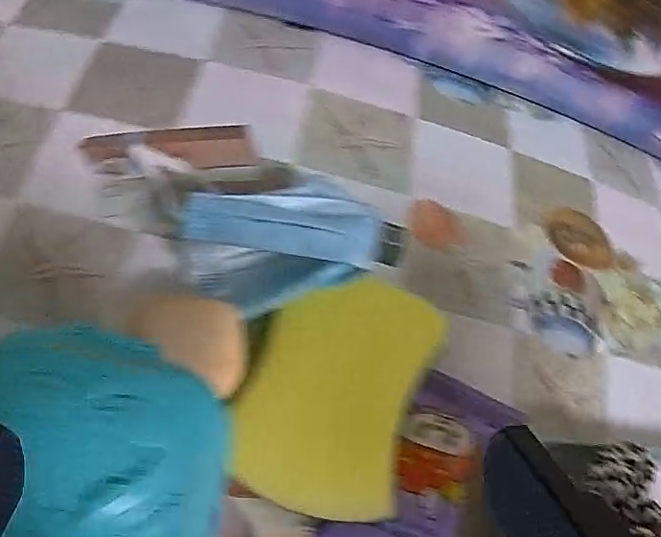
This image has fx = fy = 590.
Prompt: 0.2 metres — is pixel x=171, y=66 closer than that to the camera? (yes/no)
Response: No.

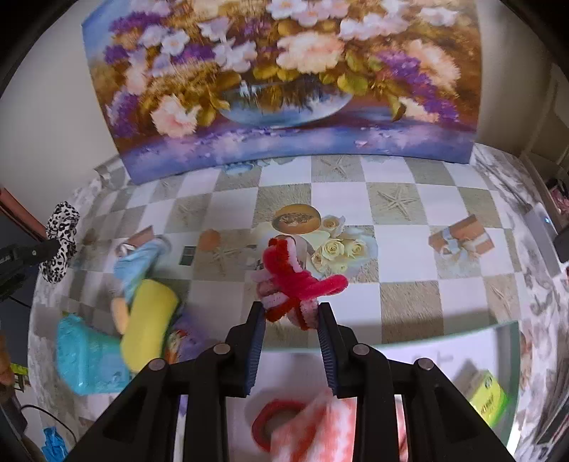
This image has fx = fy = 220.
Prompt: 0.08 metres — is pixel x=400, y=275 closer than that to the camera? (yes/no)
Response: No.

